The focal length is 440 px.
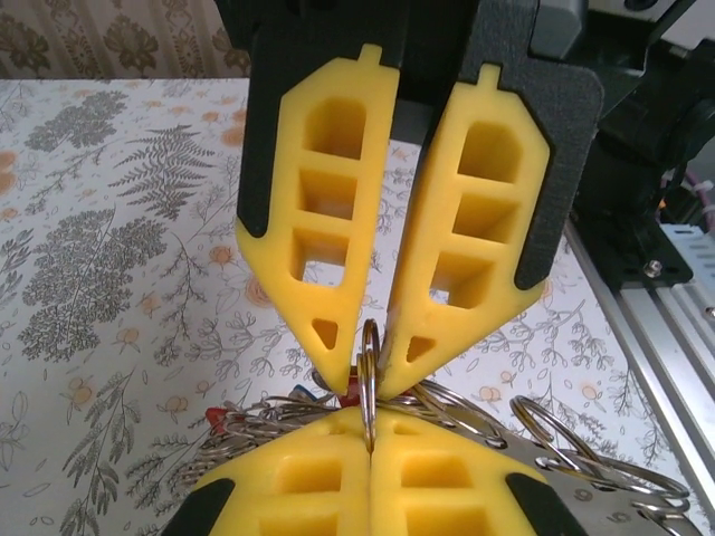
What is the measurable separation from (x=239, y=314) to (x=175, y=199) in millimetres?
153

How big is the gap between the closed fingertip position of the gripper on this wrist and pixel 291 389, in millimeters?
203

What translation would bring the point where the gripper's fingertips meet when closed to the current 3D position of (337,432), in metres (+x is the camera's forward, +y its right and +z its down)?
(-0.013, -0.006, -0.004)

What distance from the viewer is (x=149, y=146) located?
46.0 cm

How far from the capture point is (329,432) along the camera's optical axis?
80 millimetres

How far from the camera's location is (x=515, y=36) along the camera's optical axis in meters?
0.07

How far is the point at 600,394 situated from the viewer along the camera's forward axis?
0.29 m

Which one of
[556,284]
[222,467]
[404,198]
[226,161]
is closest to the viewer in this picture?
[222,467]

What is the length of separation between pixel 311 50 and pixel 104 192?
40.9cm

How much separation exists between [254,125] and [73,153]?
1.558ft

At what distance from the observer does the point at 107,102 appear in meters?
0.52

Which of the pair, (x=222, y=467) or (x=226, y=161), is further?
(x=226, y=161)

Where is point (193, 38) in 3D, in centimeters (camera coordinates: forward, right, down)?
(57.2, -22.2, -30.6)

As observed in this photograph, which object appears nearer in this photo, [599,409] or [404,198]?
[599,409]

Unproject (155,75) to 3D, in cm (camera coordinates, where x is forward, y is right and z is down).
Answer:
(60.6, -28.9, -27.2)

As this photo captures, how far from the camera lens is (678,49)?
11.18 inches

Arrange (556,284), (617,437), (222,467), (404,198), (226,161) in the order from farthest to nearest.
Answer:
1. (226,161)
2. (404,198)
3. (556,284)
4. (617,437)
5. (222,467)

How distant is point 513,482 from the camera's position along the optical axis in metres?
0.06

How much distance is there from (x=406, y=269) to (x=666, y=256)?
36.7 centimetres

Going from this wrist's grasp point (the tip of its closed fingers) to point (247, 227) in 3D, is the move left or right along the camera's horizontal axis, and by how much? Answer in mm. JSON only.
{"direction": "left", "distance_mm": 23}

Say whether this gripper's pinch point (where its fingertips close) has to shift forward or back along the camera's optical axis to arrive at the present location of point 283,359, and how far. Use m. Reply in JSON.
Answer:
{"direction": "forward", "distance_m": 0.206}

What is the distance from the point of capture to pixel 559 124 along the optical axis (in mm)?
77

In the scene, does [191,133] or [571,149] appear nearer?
[571,149]

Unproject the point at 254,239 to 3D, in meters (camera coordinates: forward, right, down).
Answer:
(0.081, -0.020, -0.005)

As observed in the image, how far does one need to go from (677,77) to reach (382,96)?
1.005 ft

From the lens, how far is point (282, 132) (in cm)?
7.9
